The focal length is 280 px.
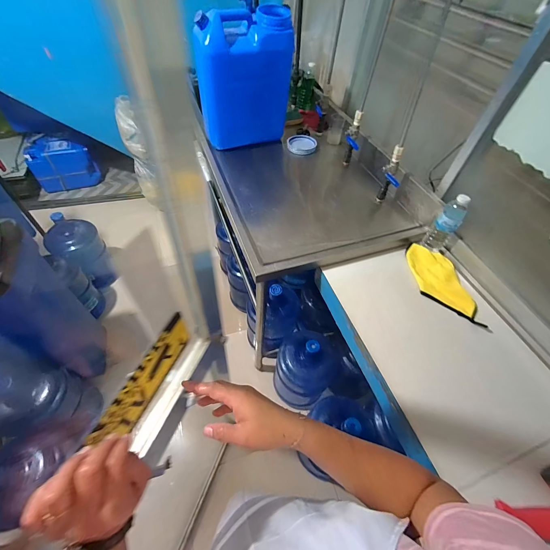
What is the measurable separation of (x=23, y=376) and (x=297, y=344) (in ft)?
3.341

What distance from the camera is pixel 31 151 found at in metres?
2.036

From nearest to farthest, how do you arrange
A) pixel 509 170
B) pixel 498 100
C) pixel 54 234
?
pixel 498 100 → pixel 509 170 → pixel 54 234

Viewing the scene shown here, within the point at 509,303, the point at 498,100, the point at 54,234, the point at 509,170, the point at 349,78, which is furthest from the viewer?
the point at 54,234

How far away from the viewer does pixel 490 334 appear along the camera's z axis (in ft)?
2.452

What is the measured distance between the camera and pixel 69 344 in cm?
111.0

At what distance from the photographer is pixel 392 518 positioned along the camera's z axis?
0.307 metres

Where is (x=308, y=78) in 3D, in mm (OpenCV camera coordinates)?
(158, -939, 1331)

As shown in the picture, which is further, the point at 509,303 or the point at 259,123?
the point at 259,123

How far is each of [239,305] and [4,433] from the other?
3.504 feet

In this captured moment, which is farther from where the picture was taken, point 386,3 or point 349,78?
point 349,78

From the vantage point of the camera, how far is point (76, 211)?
184.9 cm

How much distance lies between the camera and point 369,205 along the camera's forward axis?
0.998 meters

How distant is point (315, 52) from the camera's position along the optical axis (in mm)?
1480

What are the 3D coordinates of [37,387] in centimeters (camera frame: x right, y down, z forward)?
(-87.4, 41.3, 102.3)

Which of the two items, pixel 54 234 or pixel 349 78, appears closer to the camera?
pixel 349 78

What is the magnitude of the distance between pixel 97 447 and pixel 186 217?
0.785 ft

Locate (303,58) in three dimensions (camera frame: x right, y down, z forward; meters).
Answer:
(0.155, -1.192, 1.536)

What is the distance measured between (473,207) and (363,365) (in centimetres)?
61.3

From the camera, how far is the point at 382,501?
0.358m

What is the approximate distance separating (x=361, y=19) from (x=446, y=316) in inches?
45.44

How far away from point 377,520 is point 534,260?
96.5 cm

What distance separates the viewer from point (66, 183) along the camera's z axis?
223.2 cm
